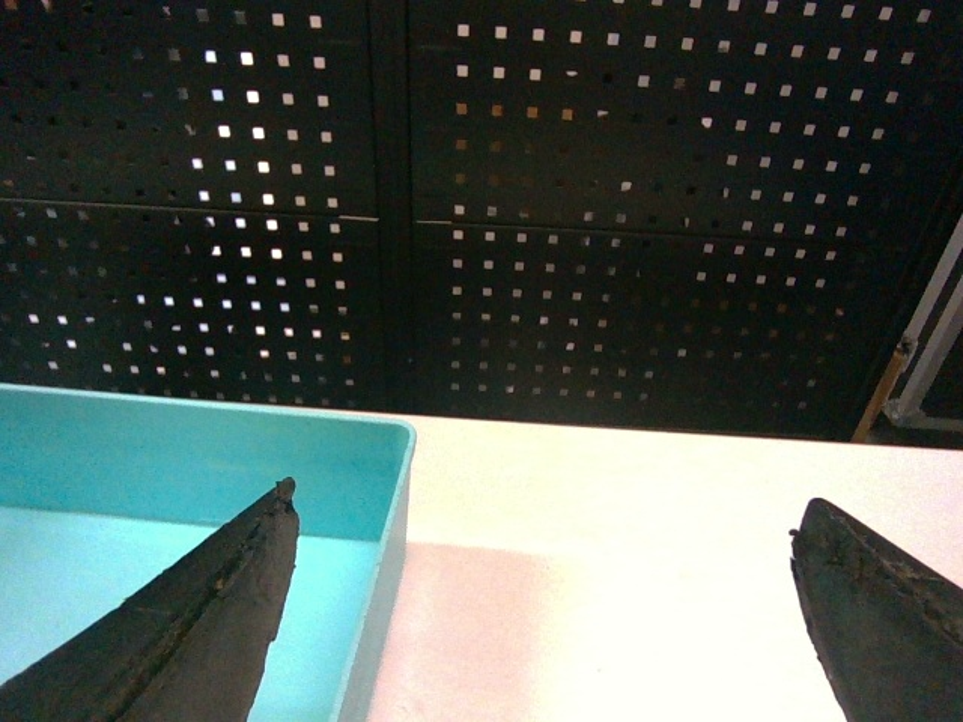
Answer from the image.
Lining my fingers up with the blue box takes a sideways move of 291 mm left.
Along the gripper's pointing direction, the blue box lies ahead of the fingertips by 224 mm.
